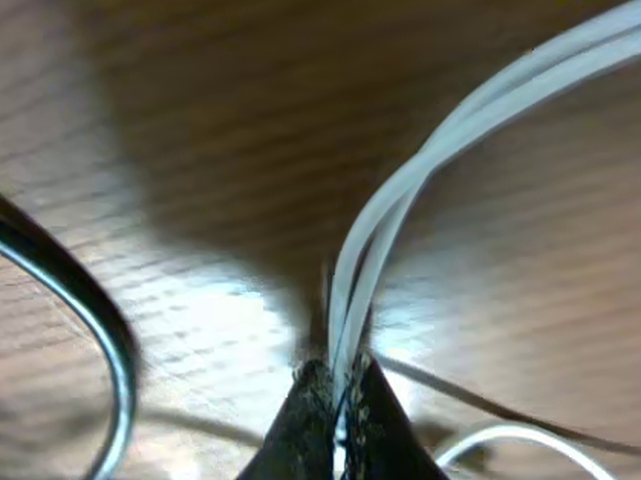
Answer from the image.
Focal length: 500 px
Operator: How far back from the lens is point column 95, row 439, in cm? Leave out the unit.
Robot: 12
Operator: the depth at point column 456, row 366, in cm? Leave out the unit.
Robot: 10
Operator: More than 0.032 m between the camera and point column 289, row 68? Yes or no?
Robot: Yes
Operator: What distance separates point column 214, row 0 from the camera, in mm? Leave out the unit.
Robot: 65
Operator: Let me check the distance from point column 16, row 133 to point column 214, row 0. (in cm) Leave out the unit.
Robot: 4
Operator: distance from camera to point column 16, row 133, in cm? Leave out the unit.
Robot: 7
